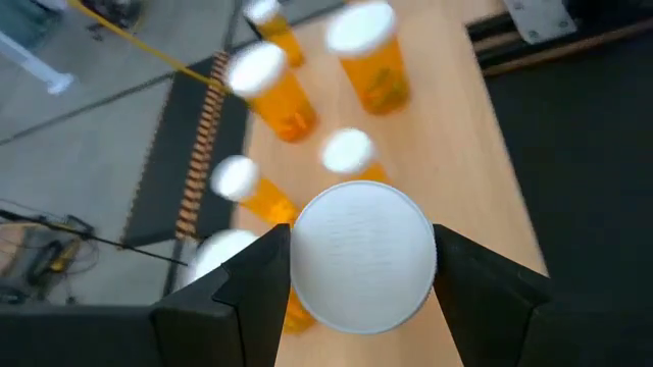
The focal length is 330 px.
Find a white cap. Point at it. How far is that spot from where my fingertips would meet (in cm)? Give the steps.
Where the fingertips would meet: pixel (359, 244), depth: about 11.0 cm
White cap: pixel (363, 255), depth: about 9.5 cm
Forward = object depth - fingertip depth = 9.5 - 11.0 = -1.5 cm
Right of the fingertips: about 0.0 cm
Down from the fingertips: about 0.1 cm
Distance = sqrt(forward^2 + right^2 + down^2) = sqrt((-1.5)^2 + 0.0^2 + 0.1^2) = 1.5 cm
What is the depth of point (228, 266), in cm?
7.6
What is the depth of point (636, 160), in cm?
29.3
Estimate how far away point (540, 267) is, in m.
0.159
